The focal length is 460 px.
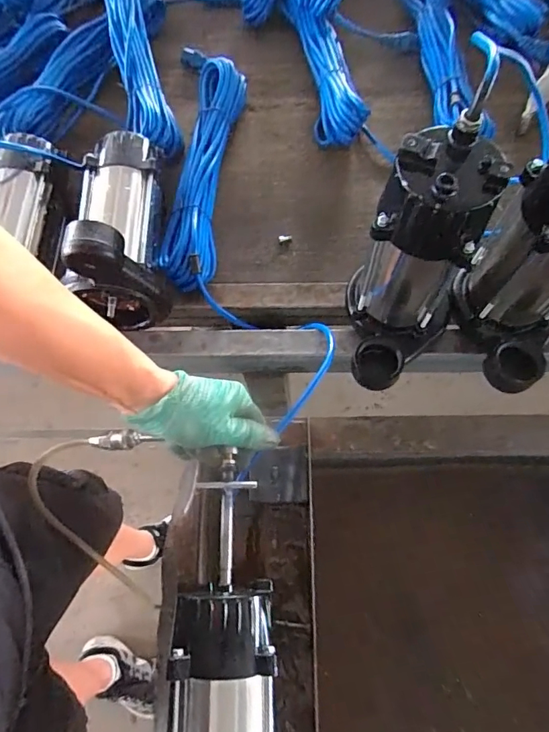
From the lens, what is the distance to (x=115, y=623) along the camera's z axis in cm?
116.7

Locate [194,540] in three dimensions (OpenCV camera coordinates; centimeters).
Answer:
(-8.4, 18.5, 48.3)

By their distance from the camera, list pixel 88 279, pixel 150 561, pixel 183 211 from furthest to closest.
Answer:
pixel 150 561 > pixel 183 211 > pixel 88 279

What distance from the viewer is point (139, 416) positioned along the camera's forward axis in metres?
0.408

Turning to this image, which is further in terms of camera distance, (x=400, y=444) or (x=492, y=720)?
(x=492, y=720)

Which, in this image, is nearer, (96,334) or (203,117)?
(96,334)

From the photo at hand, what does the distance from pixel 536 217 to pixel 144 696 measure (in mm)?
1212

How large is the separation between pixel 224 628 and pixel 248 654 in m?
0.027

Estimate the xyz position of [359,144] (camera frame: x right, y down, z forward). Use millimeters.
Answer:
(124, -323, 668)

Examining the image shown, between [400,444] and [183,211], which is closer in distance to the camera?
[400,444]

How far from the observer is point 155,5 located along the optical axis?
2.460 feet

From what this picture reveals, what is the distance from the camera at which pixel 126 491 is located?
4.172 feet

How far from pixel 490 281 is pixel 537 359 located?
0.340 feet

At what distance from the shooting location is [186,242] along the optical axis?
1.867 ft

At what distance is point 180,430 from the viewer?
0.412m

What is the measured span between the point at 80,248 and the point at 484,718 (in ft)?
2.462

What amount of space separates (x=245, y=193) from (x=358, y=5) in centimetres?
45.3

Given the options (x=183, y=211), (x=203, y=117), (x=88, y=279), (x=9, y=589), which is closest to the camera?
(x=9, y=589)

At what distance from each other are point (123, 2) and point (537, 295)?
0.723 metres

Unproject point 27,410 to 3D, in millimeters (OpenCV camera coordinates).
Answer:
(-776, 140, 1435)

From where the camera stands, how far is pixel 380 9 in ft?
2.593

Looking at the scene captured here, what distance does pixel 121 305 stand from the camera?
1.807 feet

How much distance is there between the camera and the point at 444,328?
53.4cm
